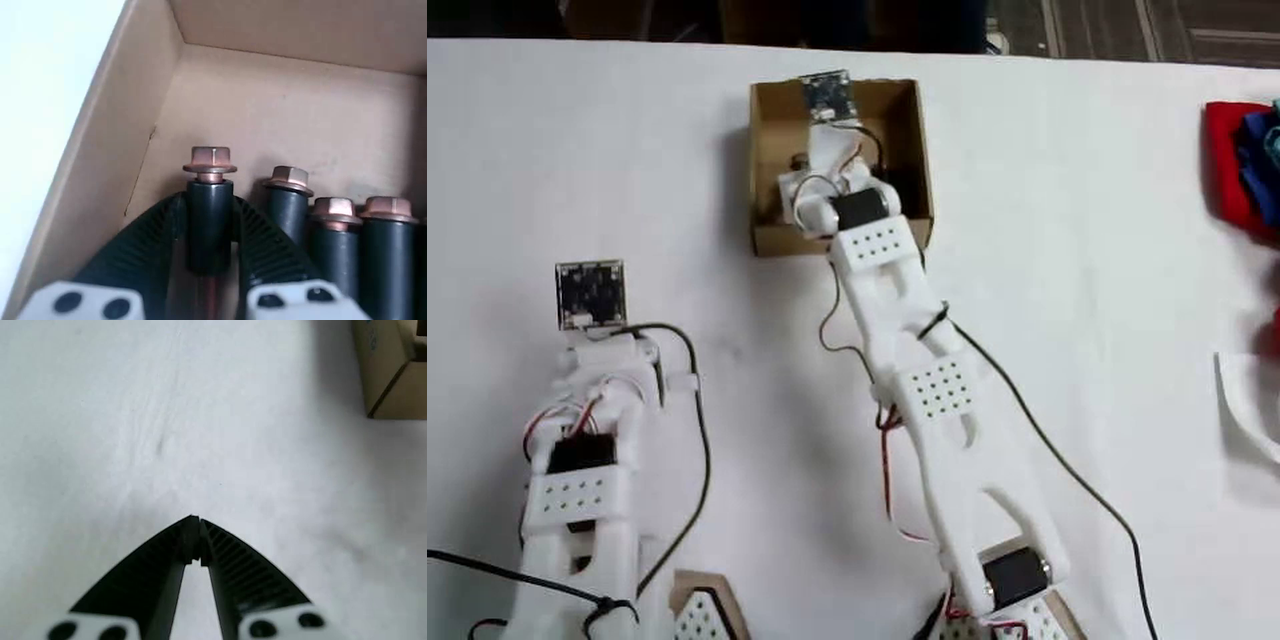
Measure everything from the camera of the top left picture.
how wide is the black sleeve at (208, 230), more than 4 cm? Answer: no
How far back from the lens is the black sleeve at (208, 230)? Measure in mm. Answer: The depth is 121 mm.
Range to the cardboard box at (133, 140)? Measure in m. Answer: The cardboard box at (133, 140) sits about 0.148 m away.
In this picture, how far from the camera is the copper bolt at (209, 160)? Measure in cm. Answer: 12.4 cm.
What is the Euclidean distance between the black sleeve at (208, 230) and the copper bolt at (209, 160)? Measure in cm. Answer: 2.8 cm
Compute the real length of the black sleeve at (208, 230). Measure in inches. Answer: Somewhere around 1.4 in.
